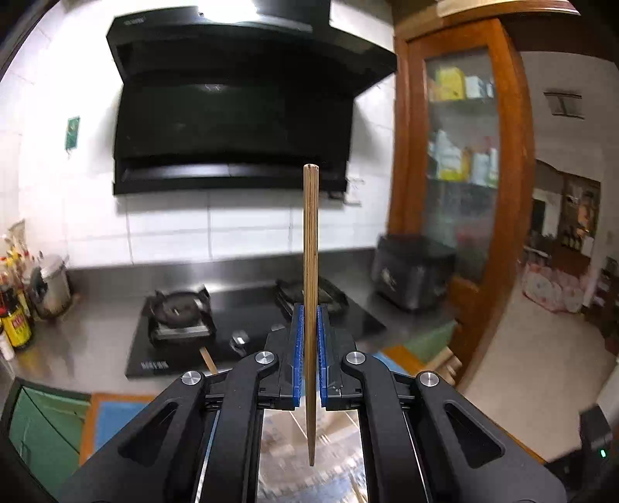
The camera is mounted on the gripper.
Question: Find the distance between pixel 206,293 and the camera. No need to be exact.
Answer: 0.71 metres

Question: Tell me: pixel 462,118 or pixel 352,70, which is nearer the camera?
Answer: pixel 352,70

Question: Under 0.3 metres from the camera, pixel 241,99? Return a boolean.
Answer: false

Question: Which is farther out, pixel 190,93 or pixel 334,393?
Answer: pixel 190,93

Question: I need to know if pixel 410,354 is closer than 1 metre to the camera. Return a boolean.
Answer: true

